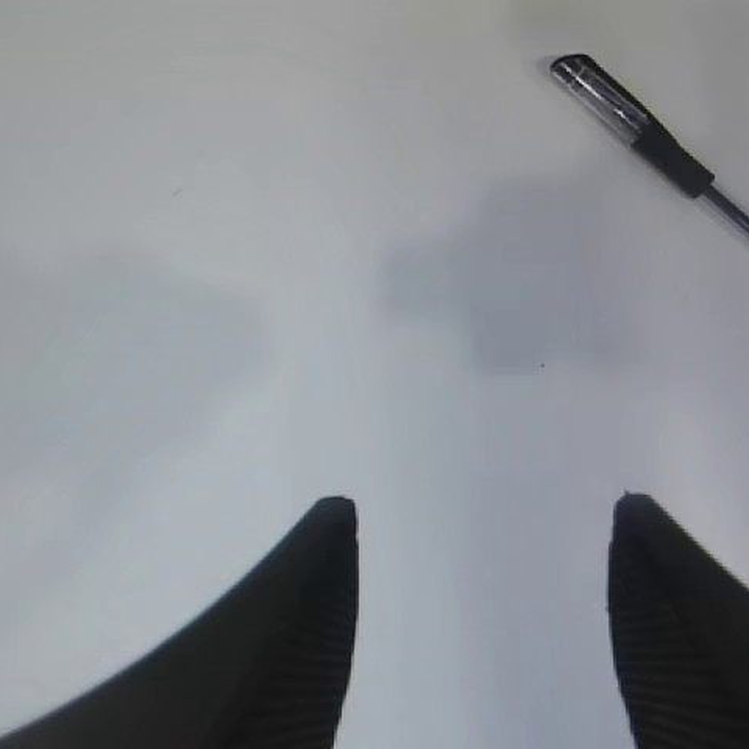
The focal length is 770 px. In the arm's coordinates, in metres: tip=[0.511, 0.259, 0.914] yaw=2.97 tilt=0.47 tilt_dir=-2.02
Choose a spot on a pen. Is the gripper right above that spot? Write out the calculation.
Pen: pixel (582, 77)
Spot straight below the gripper: (420, 476)
Offset right in the picture ≈ 0.054 m
Offset up in the picture ≈ 0.138 m
Picture right, in the arm's axes = (cos(yaw), sin(yaw)) = (cos(2.97), sin(2.97)) = (-0.985, 0.171)
Picture up, in the arm's axes = (-sin(yaw), cos(yaw)) = (-0.171, -0.985)
Move = offset right × picture right + offset up × picture up = 0.054 × (-0.985, 0.171) + 0.138 × (-0.171, -0.985) = (-0.077, -0.127) m
Target = tip + move = (0.511, 0.259) + (-0.077, -0.127) = (0.434, 0.132) m
Length of the move = √((-0.077)² + (-0.127)²) = 0.149 m
Lined up (within 0.02 m)? 0.149 ≥ 0.02, so no
